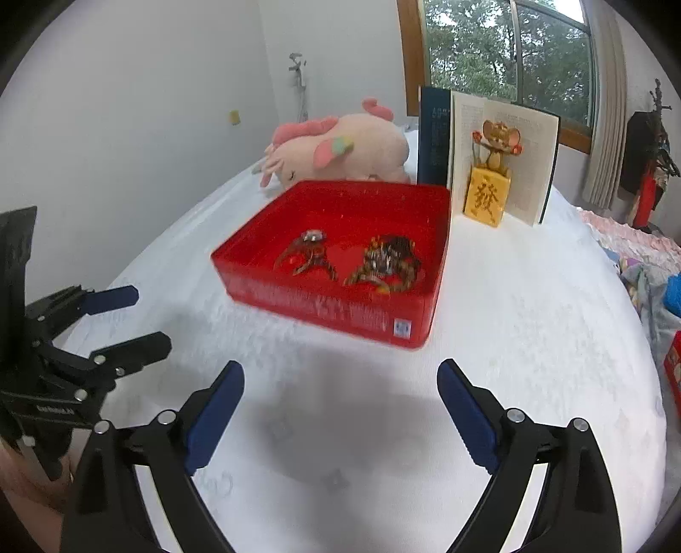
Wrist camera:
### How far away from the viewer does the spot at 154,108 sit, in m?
It's about 0.768 metres away.

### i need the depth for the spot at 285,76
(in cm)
The spot at 285,76 sits about 138.5 centimetres away.

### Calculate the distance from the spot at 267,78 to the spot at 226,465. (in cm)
211.5 centimetres or so.

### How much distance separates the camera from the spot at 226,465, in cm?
It's 16.8 centimetres away.

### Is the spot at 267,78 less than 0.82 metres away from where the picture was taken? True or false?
false

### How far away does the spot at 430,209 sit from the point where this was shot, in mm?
Its depth is about 361 millimetres.

